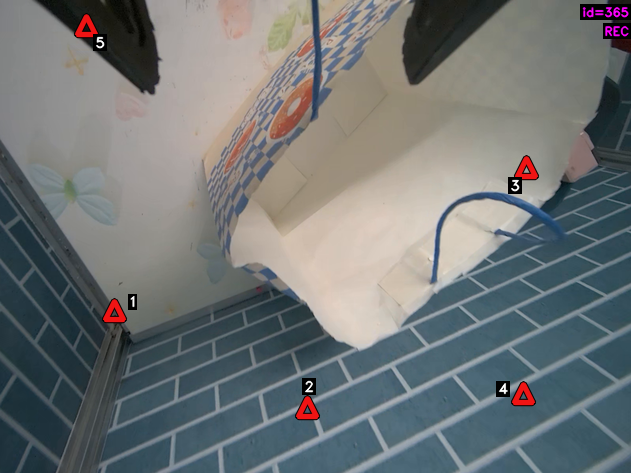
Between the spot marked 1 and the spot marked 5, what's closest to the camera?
I'd say the spot marked 5.
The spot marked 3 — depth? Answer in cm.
26.2 centimeters from the camera.
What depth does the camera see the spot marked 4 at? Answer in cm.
It's roughly 36.3 centimeters from the lens.
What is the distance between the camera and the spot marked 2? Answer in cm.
It's roughly 36.4 centimeters from the lens.
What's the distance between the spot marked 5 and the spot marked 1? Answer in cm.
Estimated: 50.7 centimeters.
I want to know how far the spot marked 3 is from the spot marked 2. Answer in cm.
Just about 35.5 centimeters.
